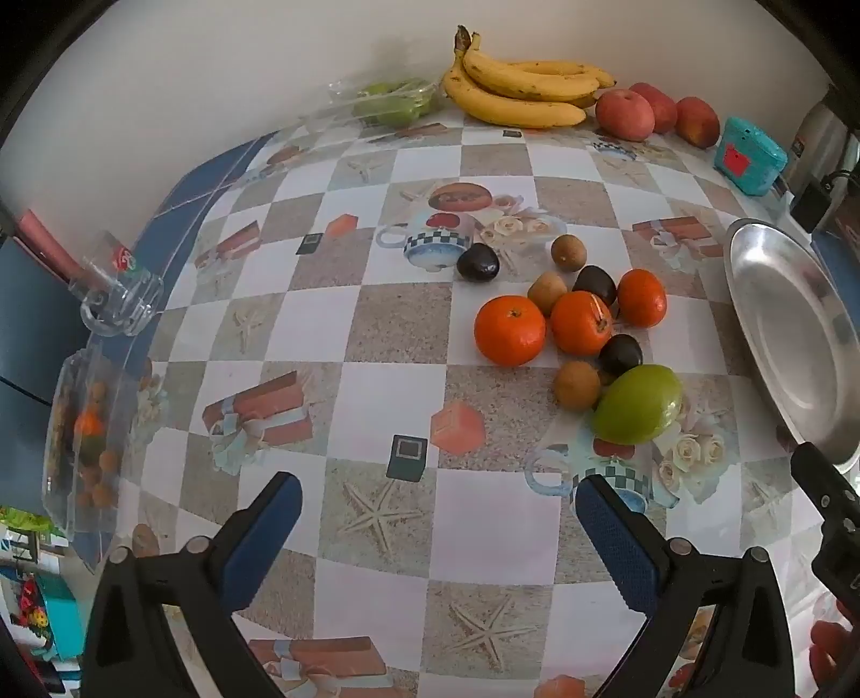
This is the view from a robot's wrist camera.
the dark round fruit at (479, 262)_width - 2.5 centimeters
distance from camera to the green apple at (640, 406) - 13.9 centimeters
the green apple at (640, 406) ↔ the dark round fruit at (479, 262) distance - 12.7 centimeters
